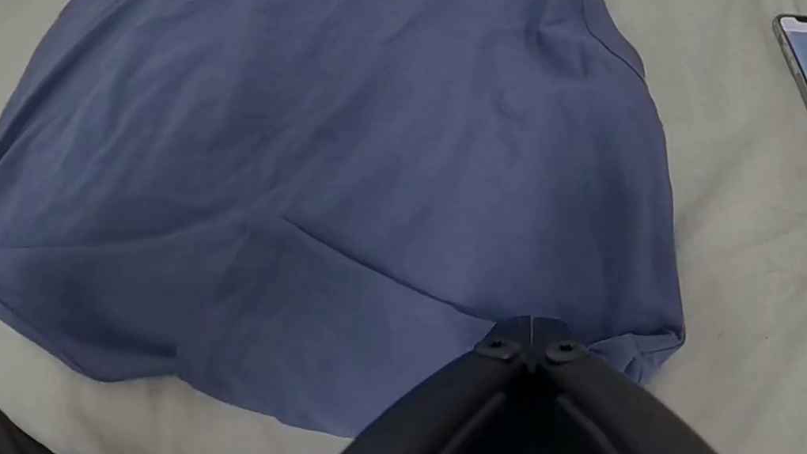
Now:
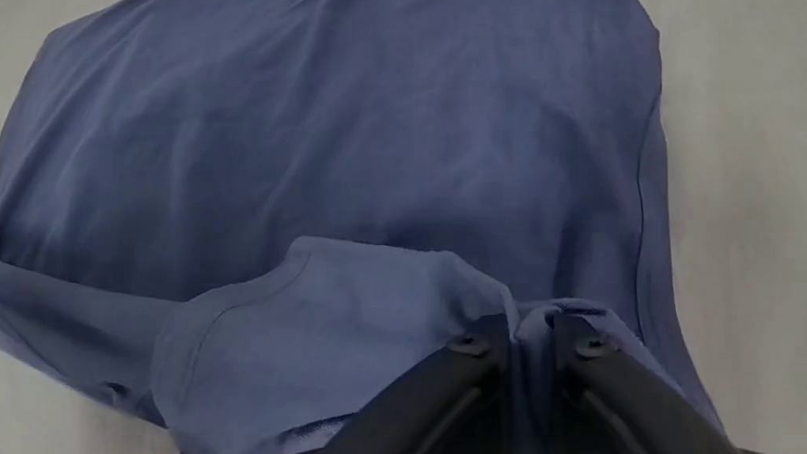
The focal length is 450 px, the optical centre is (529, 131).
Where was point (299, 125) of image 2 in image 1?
out of view
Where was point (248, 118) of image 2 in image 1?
out of view
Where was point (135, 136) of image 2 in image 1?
[193, 11]
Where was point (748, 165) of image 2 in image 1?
out of view
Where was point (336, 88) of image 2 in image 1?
out of view
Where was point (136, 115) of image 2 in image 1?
[193, 0]
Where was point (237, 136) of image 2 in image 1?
out of view
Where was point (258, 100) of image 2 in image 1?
out of view
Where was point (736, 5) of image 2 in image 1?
out of view
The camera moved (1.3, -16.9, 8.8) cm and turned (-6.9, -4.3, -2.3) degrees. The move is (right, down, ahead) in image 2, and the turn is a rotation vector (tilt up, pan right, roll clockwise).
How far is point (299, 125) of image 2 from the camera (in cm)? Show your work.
Match in image 1: out of view, so can't triangulate
Depth ≈ 24.7 cm
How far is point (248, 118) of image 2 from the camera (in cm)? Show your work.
Match in image 1: out of view, so can't triangulate
Depth ≈ 25.3 cm
